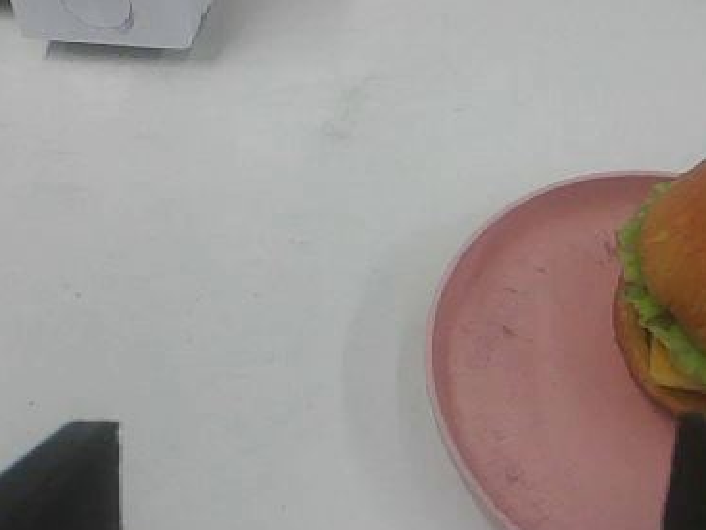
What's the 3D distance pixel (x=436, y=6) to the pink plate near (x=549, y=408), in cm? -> That's roughly 27.7 cm.
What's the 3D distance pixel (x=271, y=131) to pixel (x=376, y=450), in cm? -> That's roughly 19.1 cm.
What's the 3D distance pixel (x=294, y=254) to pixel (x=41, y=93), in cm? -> That's roughly 17.7 cm.
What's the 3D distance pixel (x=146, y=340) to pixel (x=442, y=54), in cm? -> That's roughly 23.9 cm.
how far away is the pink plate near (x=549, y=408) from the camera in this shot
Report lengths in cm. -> Maybe 39.0 cm.
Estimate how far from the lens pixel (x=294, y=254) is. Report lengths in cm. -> 44.6 cm or so.
